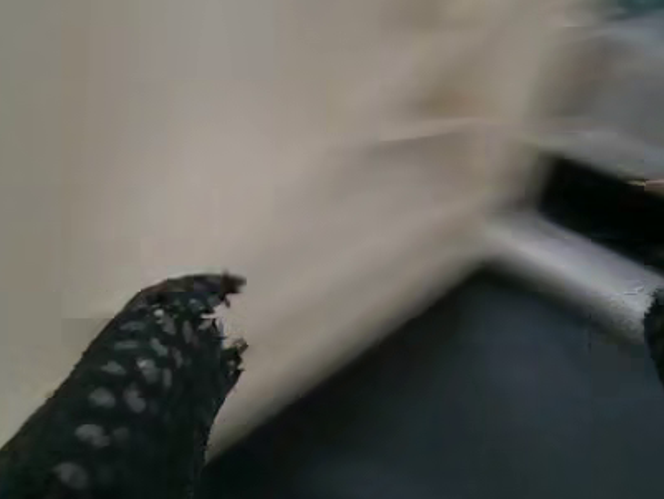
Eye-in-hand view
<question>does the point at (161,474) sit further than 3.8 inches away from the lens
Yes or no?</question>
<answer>no</answer>
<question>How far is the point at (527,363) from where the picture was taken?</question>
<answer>16.9 inches</answer>
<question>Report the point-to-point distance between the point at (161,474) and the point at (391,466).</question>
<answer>10.0 inches</answer>
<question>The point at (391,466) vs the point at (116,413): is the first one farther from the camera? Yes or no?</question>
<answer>yes</answer>
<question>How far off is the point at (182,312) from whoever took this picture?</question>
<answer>3.4 inches</answer>
